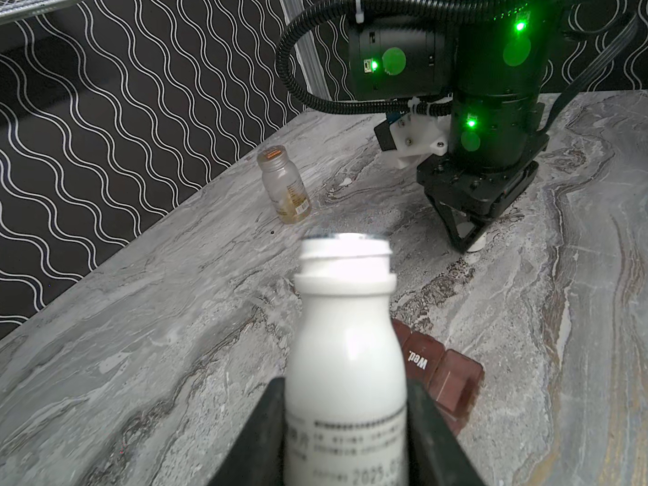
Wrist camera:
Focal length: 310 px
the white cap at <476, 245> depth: 300 millimetres.
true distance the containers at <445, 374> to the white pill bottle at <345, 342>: 175 millimetres.
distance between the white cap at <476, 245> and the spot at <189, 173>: 571 millimetres.
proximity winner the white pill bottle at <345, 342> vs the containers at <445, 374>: The white pill bottle.
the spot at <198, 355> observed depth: 336 millimetres.
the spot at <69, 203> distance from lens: 527 millimetres.
